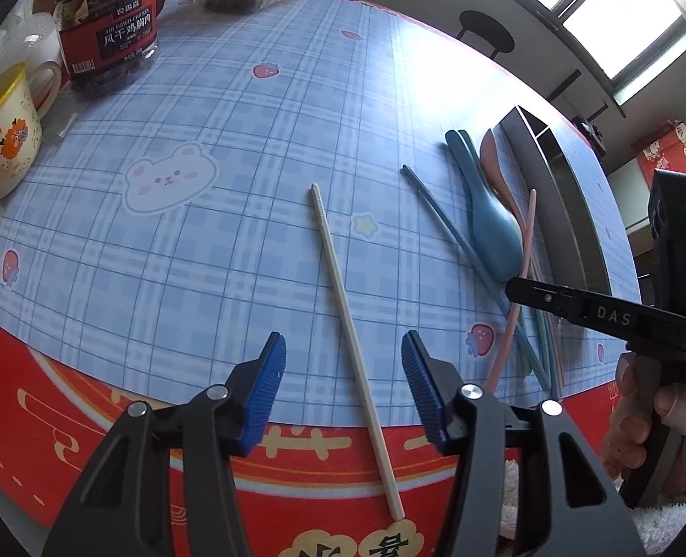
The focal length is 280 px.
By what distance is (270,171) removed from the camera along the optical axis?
6.79 inches

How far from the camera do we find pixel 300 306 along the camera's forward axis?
155mm

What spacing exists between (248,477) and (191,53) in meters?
0.351

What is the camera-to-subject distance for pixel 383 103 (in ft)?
0.752

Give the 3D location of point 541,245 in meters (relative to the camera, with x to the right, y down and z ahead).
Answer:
(0.214, -0.034, 0.248)

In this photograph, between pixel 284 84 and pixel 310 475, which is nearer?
pixel 310 475

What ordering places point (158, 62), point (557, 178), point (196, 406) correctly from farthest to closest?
point (557, 178), point (158, 62), point (196, 406)

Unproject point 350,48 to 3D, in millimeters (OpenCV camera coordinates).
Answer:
(8, -269, 250)

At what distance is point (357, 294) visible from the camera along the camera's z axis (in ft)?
0.550

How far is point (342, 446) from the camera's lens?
13.9 cm

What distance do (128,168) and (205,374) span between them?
0.478 feet

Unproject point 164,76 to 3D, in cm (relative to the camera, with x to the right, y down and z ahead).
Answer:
(-16.3, -18.1, 16.7)

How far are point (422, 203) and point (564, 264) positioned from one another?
0.569 feet

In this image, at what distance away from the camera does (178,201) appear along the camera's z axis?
0.148 m

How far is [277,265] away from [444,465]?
17.2 centimetres

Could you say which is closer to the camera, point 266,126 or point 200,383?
point 200,383

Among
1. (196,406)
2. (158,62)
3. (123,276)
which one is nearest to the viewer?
(196,406)

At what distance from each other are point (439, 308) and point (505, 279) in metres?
0.065

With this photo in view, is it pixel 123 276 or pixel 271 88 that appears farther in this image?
pixel 271 88

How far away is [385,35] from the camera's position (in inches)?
11.48

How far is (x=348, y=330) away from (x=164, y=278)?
108mm

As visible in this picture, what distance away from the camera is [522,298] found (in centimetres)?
17.1

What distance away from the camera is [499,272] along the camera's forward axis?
0.630ft
